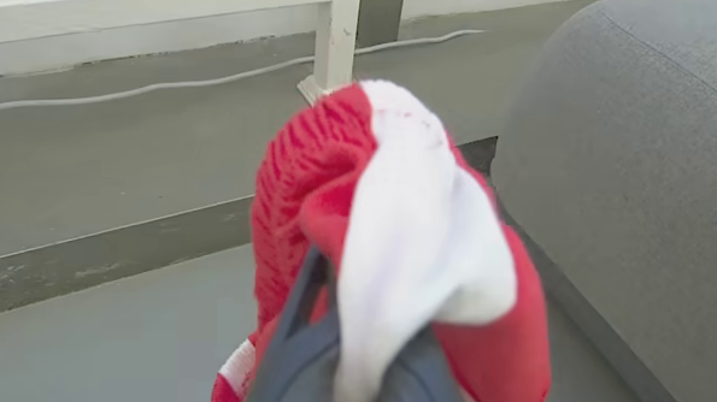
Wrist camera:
| the spot at (237, 265) depth from viewpoint | 661 mm |
| the spot at (376, 219) camera range | 83 mm |
| estimated depth of the spot at (427, 167) | 92 mm |
| closest between the spot at (5, 306) and the spot at (654, 368) | the spot at (654, 368) |
